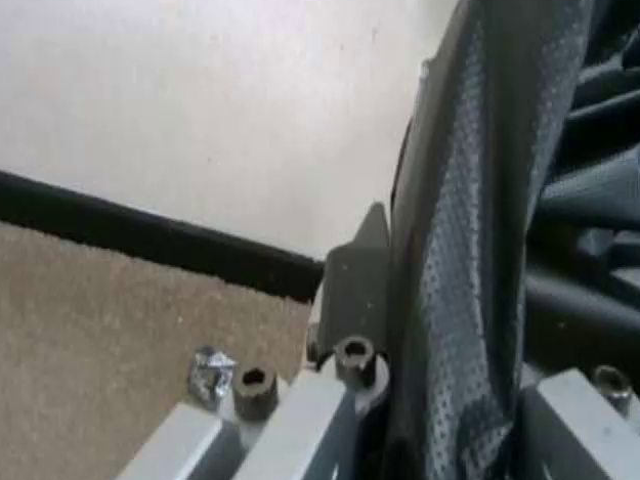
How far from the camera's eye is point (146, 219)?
591 millimetres

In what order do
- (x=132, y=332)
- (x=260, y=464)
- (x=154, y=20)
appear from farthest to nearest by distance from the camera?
(x=132, y=332)
(x=154, y=20)
(x=260, y=464)

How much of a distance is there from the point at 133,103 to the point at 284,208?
177 millimetres

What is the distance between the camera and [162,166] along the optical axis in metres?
0.550

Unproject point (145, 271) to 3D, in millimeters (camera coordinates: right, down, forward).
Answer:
(-203, 28, 609)

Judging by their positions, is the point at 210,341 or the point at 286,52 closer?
the point at 286,52

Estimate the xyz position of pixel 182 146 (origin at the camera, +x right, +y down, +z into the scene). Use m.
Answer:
(-0.141, -0.073, 0.535)

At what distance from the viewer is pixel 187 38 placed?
46.6cm

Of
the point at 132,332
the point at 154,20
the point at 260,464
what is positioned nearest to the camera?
the point at 260,464

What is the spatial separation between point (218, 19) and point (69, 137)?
0.637ft

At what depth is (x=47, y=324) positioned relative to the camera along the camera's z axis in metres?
0.540

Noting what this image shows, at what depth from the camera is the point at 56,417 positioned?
0.495m

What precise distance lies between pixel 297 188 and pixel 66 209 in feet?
0.845

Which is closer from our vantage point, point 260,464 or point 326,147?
point 260,464

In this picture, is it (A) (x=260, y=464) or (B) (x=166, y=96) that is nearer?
(A) (x=260, y=464)

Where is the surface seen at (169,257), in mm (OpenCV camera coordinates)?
(-178, 16, 615)

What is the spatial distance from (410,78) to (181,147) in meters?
0.241

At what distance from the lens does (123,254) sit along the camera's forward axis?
610 millimetres

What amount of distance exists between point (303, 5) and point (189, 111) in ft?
0.472

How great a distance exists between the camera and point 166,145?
1.757 ft

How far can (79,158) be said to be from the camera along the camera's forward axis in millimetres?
546

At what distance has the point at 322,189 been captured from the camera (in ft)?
1.860
